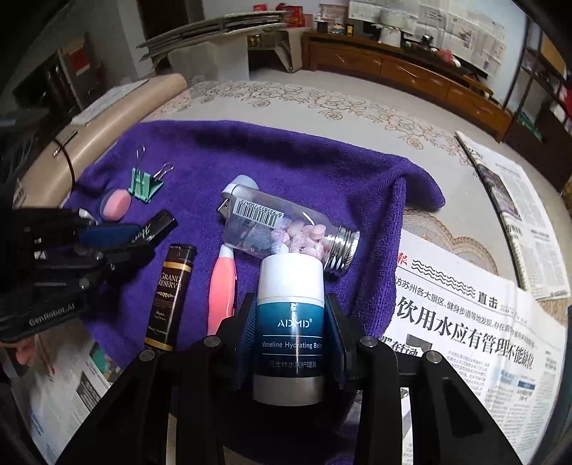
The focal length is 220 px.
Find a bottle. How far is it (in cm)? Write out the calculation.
Pixel: (265, 225)
Edge pixels: (227, 213), (353, 257)
Size in pixels = √((353 − 227)² + (257 − 213)²) = 133 px
Real size ≈ 7.9 cm
Depth = focal length × real size ÷ size in pixels = 220 × 7.9 ÷ 133 = 13.1 cm
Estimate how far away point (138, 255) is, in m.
0.132
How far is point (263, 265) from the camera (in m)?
0.116
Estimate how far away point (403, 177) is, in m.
0.138
